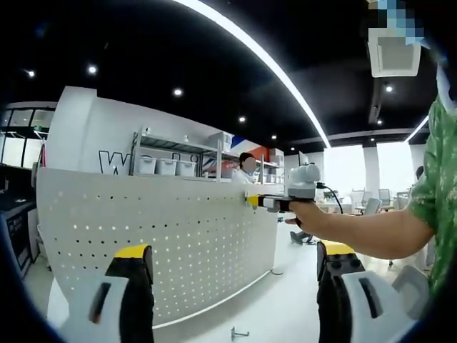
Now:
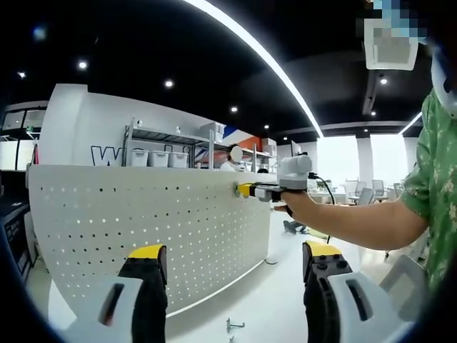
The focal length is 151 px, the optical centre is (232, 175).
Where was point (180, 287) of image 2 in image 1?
[186, 295]
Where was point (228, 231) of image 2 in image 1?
[236, 241]
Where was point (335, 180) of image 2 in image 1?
[341, 190]
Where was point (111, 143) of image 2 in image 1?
[119, 148]
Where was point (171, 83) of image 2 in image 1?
[179, 92]
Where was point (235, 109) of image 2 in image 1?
[243, 119]
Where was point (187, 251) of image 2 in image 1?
[195, 260]
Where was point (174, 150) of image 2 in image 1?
[182, 158]
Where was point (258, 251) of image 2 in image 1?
[265, 262]
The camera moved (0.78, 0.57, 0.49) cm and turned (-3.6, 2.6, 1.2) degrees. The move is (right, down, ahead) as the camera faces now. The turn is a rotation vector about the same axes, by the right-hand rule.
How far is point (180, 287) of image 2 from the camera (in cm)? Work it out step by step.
Same point in image 1: (186, 295)
Lens distortion: too large to triangulate
Depth ≈ 27.1 cm
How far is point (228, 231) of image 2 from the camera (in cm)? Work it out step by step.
Same point in image 1: (236, 241)
Lens distortion: too large to triangulate
Depth ≈ 39.9 cm
